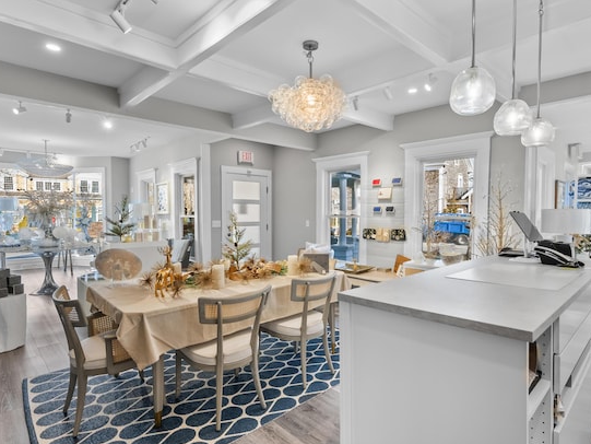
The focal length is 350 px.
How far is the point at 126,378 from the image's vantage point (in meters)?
2.86

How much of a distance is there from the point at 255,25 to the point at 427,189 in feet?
10.6

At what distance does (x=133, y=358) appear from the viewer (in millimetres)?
2073

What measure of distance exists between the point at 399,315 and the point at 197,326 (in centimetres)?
152

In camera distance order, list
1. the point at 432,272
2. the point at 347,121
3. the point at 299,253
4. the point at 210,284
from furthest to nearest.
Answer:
the point at 347,121 → the point at 299,253 → the point at 210,284 → the point at 432,272

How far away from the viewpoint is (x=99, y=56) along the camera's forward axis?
3.10 metres

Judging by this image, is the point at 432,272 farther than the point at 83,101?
No

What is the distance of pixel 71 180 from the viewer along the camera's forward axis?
881 centimetres

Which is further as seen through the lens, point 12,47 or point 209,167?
point 209,167

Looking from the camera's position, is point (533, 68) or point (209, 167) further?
point (209, 167)

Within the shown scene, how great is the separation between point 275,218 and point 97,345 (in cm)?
458

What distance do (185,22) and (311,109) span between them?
1.08 meters

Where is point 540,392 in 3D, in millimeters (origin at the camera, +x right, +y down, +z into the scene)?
(811, 562, 1118)

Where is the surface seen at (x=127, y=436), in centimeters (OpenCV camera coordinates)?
(-98, 125, 212)

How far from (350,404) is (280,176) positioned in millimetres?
5473

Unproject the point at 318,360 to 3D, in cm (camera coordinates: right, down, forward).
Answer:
(21, 123, 313)

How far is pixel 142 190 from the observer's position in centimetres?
844

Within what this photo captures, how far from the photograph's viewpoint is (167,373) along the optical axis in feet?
9.62

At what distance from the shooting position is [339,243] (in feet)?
19.0

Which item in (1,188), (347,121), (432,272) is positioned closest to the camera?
(432,272)

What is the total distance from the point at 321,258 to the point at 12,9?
2694 millimetres

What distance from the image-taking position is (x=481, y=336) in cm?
101

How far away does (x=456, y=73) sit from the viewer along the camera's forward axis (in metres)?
2.99
